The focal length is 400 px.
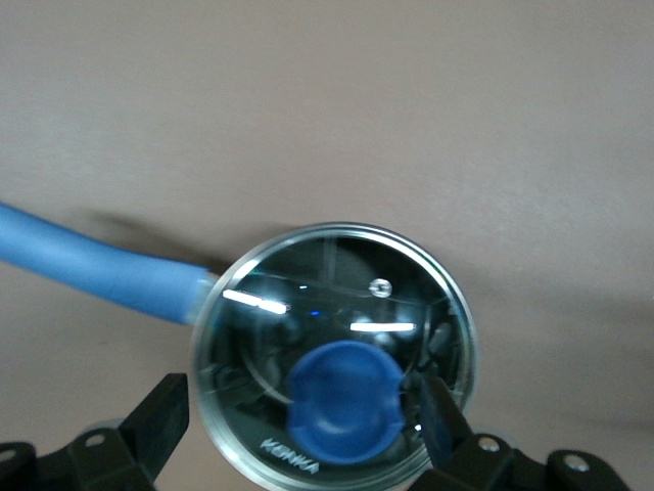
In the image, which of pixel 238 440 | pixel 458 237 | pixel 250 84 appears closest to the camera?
pixel 238 440

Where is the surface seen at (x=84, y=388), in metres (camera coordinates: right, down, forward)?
(-0.197, 0.111, 0.315)

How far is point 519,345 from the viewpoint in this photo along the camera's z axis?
1.105 ft

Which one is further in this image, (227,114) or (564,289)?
(564,289)

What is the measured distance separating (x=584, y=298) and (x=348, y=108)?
0.256 m

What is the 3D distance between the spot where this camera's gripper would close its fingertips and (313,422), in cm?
3.3

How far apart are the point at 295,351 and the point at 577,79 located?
1.025 ft

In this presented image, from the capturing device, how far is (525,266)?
0.332 meters

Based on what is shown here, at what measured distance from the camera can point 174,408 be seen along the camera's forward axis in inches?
5.39

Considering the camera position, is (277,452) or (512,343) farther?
(512,343)

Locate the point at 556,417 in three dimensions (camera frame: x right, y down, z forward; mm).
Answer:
(198, 147, 344)

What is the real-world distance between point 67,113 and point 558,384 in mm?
457

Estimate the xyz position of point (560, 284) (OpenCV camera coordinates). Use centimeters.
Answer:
(19.6, 3.0, 33.5)

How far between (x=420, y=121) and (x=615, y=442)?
33.1 cm

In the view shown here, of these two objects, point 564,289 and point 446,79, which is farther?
point 564,289

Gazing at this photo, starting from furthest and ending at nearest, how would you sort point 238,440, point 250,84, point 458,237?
point 458,237
point 250,84
point 238,440

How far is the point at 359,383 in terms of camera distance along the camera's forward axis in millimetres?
194

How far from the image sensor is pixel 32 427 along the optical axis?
1.031 feet

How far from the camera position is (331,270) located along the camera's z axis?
245mm

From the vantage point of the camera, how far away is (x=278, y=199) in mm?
313

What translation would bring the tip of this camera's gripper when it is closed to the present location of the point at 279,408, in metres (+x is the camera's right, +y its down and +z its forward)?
(-0.020, 0.034, 0.074)

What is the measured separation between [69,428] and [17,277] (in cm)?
12.7

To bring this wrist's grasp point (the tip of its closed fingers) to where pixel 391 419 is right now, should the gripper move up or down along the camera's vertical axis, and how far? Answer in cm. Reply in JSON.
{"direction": "down", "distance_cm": 2.0}

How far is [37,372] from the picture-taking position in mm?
312

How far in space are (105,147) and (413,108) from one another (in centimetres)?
24.1

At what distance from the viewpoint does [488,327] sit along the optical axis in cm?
33.4

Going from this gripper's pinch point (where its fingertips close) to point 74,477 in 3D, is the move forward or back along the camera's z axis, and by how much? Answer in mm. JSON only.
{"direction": "back", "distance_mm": 71}
